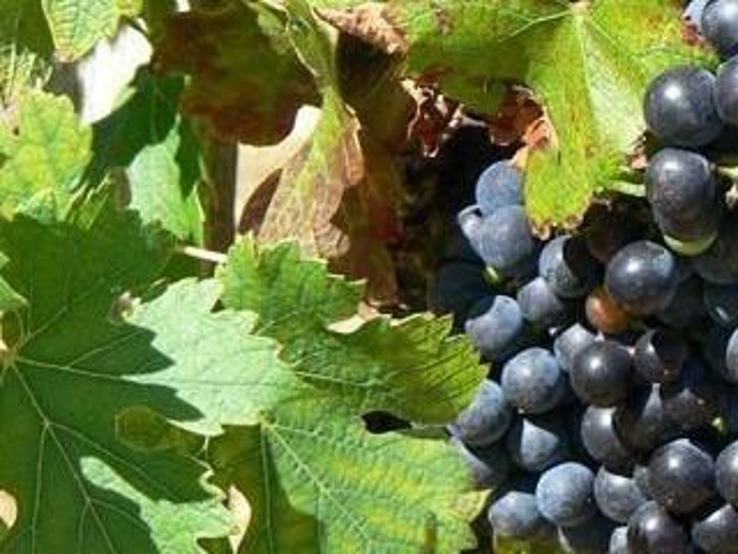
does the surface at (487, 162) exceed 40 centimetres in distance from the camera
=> Yep.
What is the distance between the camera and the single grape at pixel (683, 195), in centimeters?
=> 68.3 centimetres.
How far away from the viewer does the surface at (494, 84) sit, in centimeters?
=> 72.8 centimetres.
